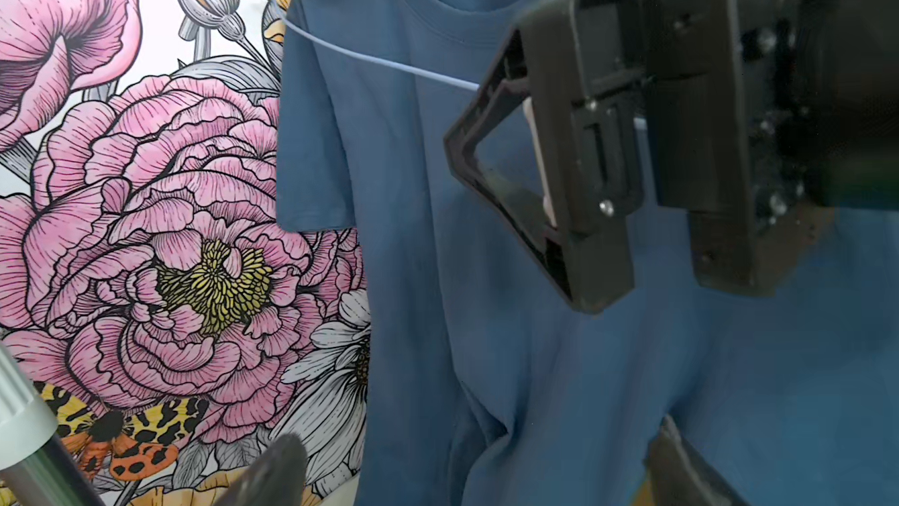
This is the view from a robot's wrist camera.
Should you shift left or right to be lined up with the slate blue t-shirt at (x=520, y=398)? Right, judging by the image.
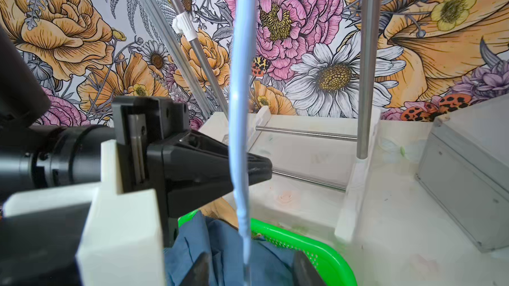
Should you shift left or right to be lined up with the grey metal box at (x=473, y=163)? Right, judging by the image.
